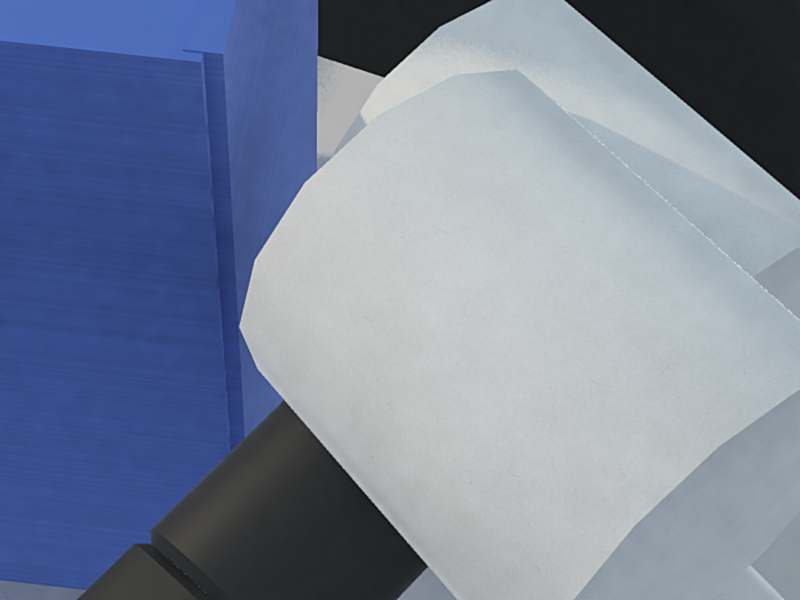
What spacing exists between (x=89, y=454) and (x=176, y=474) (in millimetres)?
33

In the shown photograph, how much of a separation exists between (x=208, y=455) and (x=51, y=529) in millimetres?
99

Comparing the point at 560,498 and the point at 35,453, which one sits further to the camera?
the point at 35,453

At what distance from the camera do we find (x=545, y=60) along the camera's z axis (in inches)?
17.33

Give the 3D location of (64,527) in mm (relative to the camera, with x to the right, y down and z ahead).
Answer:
(-137, 93, 657)

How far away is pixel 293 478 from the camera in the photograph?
0.41m

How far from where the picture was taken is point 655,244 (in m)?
0.36

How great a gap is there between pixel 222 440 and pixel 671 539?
268 millimetres

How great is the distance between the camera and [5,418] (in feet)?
1.95

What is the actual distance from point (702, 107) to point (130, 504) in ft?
2.53

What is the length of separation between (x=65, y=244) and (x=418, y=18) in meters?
0.86

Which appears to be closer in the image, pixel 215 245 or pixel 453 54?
pixel 453 54

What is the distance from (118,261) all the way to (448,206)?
17.7 cm

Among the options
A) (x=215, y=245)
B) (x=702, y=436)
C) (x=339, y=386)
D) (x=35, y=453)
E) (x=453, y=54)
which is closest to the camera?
(x=702, y=436)

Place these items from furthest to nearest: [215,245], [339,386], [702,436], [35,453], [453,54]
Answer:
[35,453] > [215,245] > [453,54] > [339,386] > [702,436]

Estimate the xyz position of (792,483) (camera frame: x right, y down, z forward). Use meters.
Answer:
(0.095, 0.044, 0.389)

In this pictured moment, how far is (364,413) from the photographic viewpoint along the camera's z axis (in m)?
0.37

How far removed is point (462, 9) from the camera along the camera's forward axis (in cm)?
130.5

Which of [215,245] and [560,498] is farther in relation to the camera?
[215,245]

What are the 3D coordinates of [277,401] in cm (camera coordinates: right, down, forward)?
(-5.4, 4.4, 70.6)

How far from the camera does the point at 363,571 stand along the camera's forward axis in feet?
1.35

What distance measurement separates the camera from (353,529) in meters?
0.41

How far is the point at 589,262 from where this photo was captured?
0.36 m
